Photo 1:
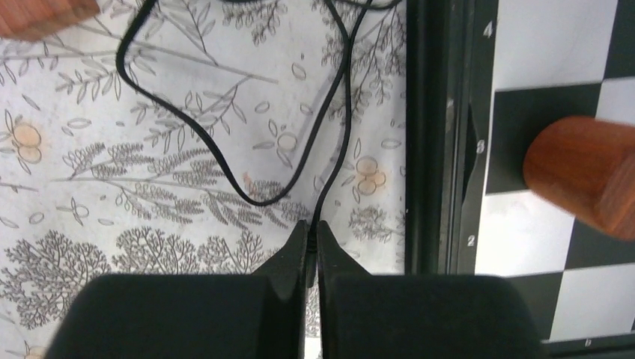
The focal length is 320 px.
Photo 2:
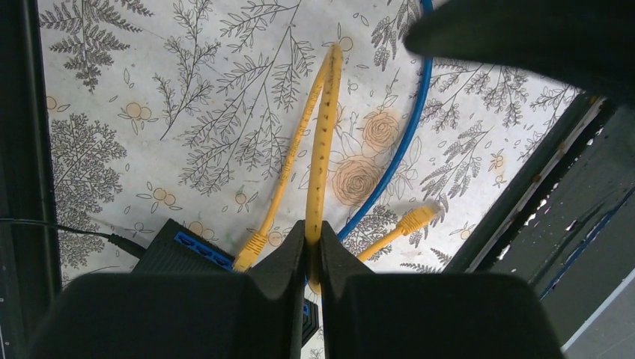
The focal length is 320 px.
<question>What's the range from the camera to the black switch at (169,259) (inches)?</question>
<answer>around 8.6 inches</answer>
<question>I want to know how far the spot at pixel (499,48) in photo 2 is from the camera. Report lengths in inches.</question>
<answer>around 2.7 inches</answer>
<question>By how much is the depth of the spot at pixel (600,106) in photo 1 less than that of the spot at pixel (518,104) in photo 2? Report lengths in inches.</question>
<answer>5.3 inches</answer>
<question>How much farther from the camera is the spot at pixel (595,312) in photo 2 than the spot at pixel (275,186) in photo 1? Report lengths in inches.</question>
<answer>6.1 inches</answer>
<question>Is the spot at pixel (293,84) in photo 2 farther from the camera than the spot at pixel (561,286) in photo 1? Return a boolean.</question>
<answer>true</answer>
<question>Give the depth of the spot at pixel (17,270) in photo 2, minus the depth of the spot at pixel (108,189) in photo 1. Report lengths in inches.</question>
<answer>2.6 inches</answer>
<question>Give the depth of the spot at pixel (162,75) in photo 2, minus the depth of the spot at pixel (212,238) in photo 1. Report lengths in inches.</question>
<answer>2.4 inches</answer>
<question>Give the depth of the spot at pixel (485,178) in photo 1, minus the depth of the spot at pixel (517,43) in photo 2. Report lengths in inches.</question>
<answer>1.7 inches</answer>
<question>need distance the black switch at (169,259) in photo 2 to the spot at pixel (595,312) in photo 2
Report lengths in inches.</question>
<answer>around 14.8 inches</answer>
